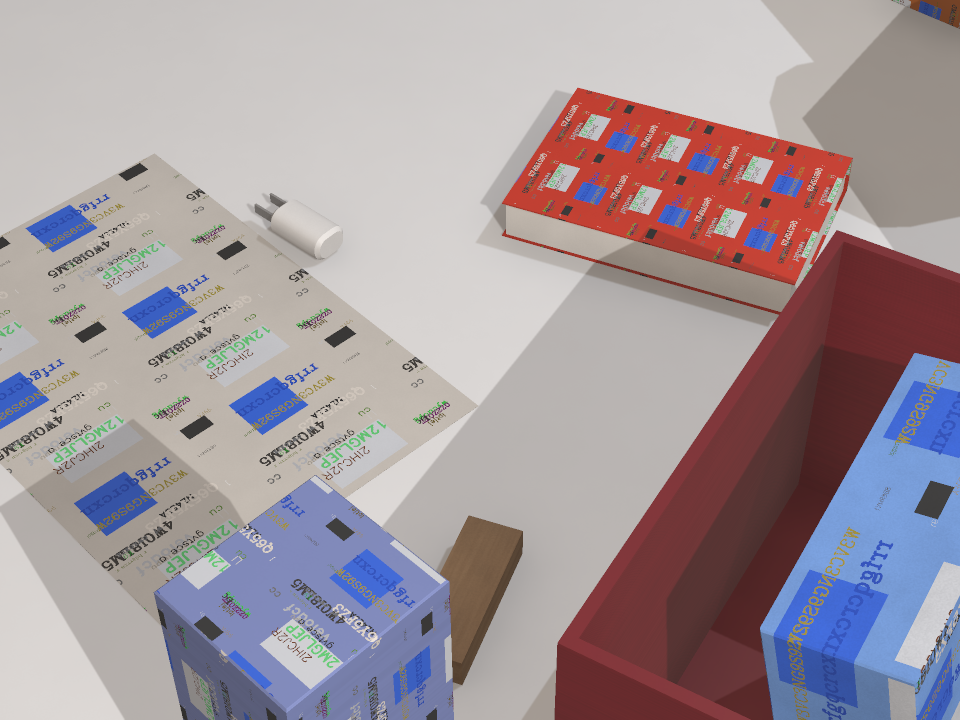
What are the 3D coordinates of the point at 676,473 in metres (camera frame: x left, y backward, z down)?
(-0.077, -0.693, 0.045)

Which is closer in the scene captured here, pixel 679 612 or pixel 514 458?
pixel 679 612

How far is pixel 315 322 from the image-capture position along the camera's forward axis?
3.271 feet

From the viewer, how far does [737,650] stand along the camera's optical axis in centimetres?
83.5

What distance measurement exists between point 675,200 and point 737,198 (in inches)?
1.43

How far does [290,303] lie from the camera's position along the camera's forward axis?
100.8 cm

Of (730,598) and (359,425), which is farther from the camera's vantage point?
(359,425)

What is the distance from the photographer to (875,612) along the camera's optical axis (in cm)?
65.6

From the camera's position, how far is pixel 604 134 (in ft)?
3.518

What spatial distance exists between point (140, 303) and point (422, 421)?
0.616ft

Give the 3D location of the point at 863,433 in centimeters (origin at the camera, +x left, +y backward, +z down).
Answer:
(-18.7, -85.9, 3.6)

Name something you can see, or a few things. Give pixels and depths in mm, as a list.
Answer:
- book (678, 199): 1029 mm
- plug (303, 227): 1027 mm

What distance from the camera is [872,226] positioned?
105.1 centimetres

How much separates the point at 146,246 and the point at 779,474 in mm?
410

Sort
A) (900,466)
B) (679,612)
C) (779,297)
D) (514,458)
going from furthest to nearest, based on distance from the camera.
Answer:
1. (779,297)
2. (514,458)
3. (679,612)
4. (900,466)

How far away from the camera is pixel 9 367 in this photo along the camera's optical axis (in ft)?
3.195

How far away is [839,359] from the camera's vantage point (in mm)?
835

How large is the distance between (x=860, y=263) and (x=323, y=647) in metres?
0.328
